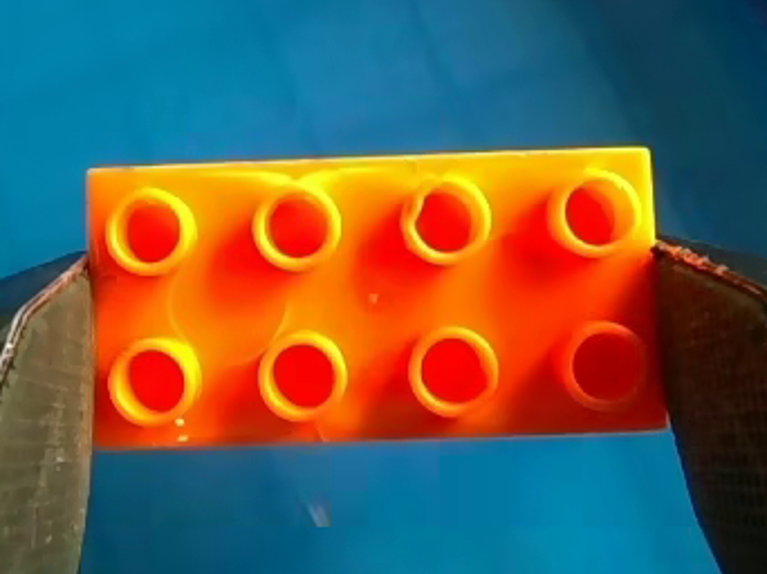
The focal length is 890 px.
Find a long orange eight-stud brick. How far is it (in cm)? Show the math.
Location: (377, 254)
Opposite edges: (97, 308), (648, 288)
Size in pixels = √((648 - 97)² + (308 - 288)²) = 551 px
True size ≈ 5.9 cm
Depth = focal length × true size / size in pixels = 890 × 5.9 / 551 = 9.5 cm
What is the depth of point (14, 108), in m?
0.142
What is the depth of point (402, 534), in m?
0.119
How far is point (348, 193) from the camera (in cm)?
9.5
